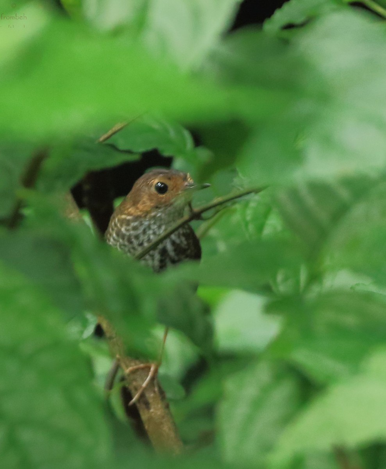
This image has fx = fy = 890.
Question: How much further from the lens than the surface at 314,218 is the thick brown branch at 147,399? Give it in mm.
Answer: 101 millimetres more distance.

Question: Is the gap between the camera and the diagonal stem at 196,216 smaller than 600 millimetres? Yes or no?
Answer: Yes.

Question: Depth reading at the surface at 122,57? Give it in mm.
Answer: Maybe 228 millimetres.

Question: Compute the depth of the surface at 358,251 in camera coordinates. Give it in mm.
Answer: I'd say 264 millimetres.

